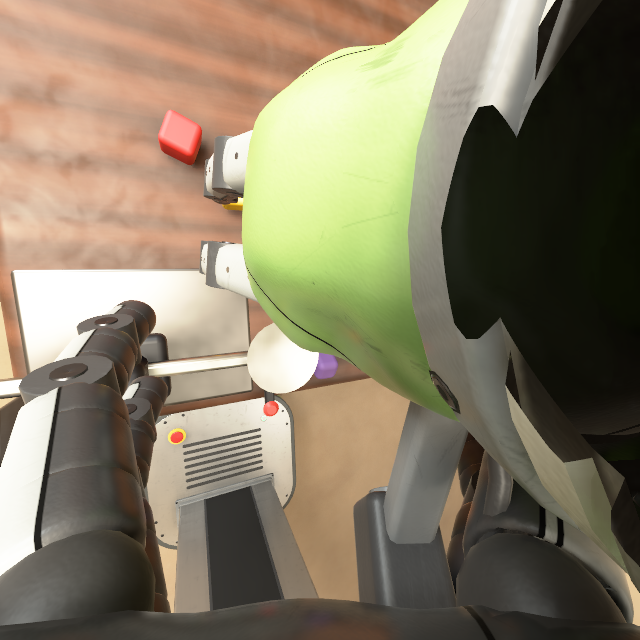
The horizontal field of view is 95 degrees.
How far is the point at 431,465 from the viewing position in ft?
0.204

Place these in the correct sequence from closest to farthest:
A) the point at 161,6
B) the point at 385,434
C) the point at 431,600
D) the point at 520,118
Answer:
the point at 520,118
the point at 431,600
the point at 161,6
the point at 385,434

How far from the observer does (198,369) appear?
221 mm

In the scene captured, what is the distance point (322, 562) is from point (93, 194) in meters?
1.730

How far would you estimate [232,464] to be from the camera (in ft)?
3.044

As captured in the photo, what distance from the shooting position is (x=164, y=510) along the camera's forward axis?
2.827ft

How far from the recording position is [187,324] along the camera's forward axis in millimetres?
337

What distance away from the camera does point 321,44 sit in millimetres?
364

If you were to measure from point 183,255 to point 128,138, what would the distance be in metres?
0.123

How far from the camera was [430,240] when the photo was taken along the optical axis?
0.063 feet

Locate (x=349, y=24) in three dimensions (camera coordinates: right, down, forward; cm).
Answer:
(3.8, -37.6, 37.5)

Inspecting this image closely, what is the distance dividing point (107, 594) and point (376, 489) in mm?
61

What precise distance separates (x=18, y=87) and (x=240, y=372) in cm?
33.8

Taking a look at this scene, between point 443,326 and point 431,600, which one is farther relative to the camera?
point 431,600

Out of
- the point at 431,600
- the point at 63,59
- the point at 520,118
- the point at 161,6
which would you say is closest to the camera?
the point at 520,118

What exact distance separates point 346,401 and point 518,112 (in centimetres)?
141.3

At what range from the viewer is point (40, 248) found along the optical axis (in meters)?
0.280

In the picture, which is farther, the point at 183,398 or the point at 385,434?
the point at 385,434

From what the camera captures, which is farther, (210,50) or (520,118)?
(210,50)

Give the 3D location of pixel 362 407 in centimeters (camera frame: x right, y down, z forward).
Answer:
(20.3, 41.9, 140.8)

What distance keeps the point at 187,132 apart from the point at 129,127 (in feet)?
0.210

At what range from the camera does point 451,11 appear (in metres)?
0.028

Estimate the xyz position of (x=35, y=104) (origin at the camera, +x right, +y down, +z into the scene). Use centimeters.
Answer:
(-25.9, -19.6, 26.8)
